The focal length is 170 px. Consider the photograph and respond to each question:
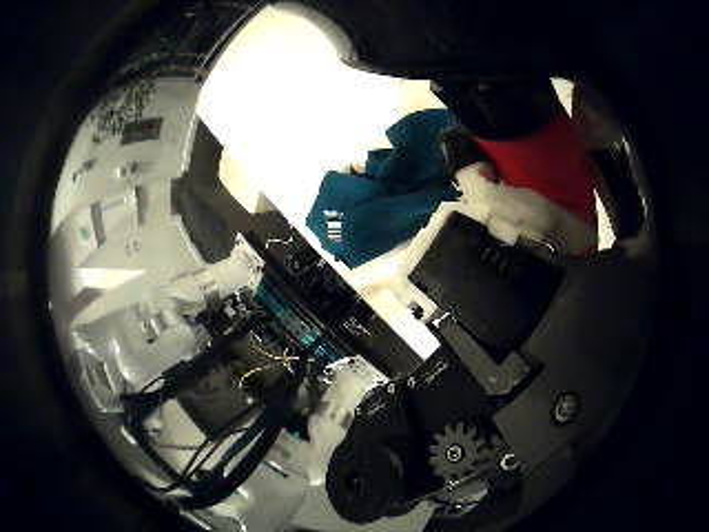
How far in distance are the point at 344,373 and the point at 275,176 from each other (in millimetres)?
565

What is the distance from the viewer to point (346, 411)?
1.076ft

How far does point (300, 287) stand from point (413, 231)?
0.320 metres

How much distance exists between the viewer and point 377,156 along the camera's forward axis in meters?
0.239

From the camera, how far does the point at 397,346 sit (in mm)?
1236

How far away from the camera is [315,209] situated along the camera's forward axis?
358mm

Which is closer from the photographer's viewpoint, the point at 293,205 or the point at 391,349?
the point at 293,205

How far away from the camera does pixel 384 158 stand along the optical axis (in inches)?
9.29

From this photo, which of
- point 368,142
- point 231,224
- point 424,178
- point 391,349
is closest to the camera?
point 424,178

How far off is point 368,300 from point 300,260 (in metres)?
0.208

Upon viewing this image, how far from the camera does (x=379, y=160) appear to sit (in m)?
0.239

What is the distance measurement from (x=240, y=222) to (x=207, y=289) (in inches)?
62.09

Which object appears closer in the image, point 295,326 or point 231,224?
point 295,326

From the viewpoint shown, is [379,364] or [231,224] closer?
[379,364]

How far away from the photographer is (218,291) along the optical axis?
350mm

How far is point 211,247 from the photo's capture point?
6.743ft

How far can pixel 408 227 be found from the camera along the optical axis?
0.847ft

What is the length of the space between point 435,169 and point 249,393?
1.512m

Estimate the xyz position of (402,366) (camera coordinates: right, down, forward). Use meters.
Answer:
(0.438, 0.912, 1.297)

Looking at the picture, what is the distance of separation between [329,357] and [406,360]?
1087 millimetres

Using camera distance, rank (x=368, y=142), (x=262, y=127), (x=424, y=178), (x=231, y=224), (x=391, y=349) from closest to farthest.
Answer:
(x=424, y=178)
(x=368, y=142)
(x=262, y=127)
(x=391, y=349)
(x=231, y=224)

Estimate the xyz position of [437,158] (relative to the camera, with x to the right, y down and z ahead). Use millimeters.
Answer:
(114, -141, 186)

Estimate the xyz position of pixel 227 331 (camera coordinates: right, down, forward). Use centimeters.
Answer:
(-33.2, 18.0, 35.8)
